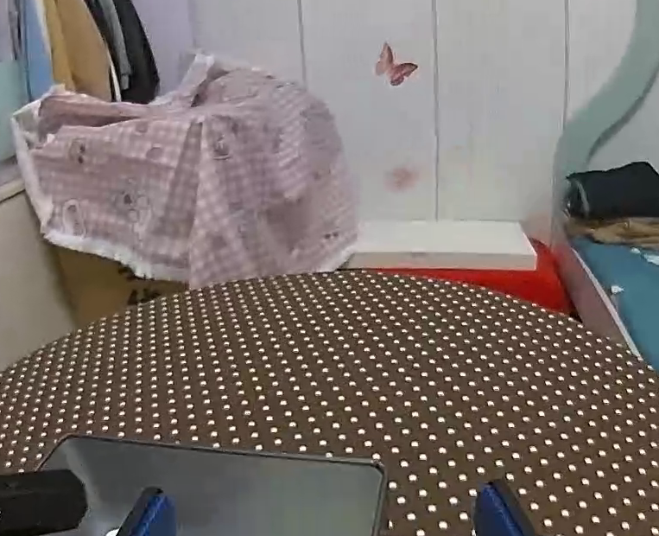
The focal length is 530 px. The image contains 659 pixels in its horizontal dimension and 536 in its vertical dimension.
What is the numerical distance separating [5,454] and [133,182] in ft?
2.57

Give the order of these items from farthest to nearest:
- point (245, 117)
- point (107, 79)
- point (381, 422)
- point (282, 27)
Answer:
point (282, 27) > point (107, 79) > point (245, 117) > point (381, 422)

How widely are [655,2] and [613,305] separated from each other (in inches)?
40.20

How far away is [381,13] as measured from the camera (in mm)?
1518

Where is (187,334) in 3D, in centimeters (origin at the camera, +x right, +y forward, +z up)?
(-11.9, 43.7, -5.4)

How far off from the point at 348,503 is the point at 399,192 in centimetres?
158.7

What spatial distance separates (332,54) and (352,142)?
295 mm

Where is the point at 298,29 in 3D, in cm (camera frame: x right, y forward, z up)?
(-9.3, 157.2, 75.9)

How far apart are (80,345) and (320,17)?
4.643 feet

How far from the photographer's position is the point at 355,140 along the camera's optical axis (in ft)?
5.52

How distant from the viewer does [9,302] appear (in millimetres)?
989

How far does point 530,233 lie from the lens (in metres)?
1.70

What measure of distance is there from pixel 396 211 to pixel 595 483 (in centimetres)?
153.9

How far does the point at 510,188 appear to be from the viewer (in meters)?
1.66

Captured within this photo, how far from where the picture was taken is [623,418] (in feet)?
0.94

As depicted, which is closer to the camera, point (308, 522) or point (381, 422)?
point (308, 522)

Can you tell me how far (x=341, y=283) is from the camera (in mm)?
503

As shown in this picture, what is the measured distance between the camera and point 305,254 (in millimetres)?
1397

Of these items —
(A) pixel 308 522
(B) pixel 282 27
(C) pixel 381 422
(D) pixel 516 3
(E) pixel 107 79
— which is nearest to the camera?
(A) pixel 308 522

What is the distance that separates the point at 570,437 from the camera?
0.915ft

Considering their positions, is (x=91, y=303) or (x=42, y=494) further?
(x=91, y=303)

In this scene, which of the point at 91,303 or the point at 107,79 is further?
the point at 107,79

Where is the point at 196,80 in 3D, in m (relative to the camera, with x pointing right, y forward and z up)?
(-0.392, 1.516, 0.577)
